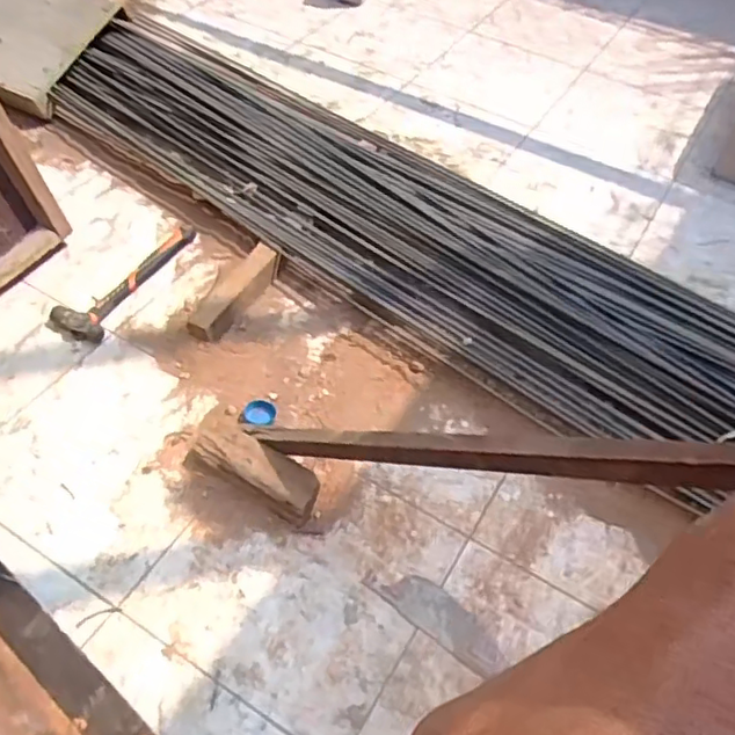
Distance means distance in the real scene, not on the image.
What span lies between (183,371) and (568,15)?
5.484ft

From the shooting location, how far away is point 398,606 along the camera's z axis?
107.6 cm

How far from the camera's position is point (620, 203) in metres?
1.714

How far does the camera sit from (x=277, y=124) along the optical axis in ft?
5.267

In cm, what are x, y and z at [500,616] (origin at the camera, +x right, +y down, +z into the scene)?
(20.5, 38.4, 108.1)

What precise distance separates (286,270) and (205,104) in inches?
19.05

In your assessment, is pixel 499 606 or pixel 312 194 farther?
pixel 312 194

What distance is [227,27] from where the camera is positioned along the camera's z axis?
74.38 inches

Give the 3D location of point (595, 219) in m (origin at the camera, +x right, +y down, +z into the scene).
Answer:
(0.541, -0.351, 1.661)

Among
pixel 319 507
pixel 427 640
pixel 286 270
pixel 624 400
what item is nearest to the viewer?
pixel 427 640

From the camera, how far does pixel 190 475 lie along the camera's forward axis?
1174mm

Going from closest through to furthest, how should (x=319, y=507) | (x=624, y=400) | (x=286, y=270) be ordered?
(x=319, y=507)
(x=624, y=400)
(x=286, y=270)

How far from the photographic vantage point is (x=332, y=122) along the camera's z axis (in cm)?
168.0

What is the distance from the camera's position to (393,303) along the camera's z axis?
1.368 metres

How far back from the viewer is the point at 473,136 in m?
1.794

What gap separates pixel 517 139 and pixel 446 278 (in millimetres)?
628

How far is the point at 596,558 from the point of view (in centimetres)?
114.9

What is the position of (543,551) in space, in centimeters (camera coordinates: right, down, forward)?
(28.9, 30.3, 115.3)

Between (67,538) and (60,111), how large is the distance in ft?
3.390

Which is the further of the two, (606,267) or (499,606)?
(606,267)

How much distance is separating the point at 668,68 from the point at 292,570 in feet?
6.122

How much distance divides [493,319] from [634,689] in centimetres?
121.9

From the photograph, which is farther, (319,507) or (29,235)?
(29,235)
